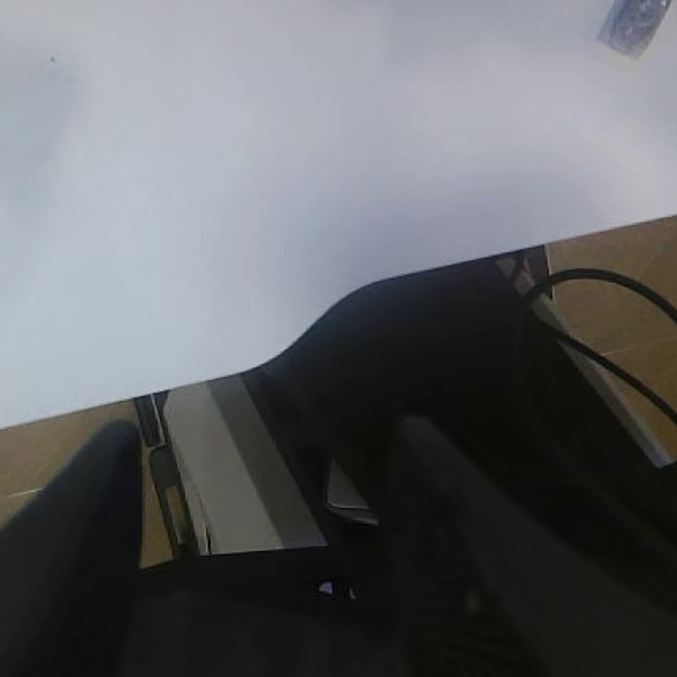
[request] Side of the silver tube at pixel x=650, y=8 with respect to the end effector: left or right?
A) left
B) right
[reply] B) right
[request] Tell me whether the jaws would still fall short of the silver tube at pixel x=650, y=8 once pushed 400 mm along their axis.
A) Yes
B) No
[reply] B) No
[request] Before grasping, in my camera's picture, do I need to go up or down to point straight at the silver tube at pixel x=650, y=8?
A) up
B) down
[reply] A) up
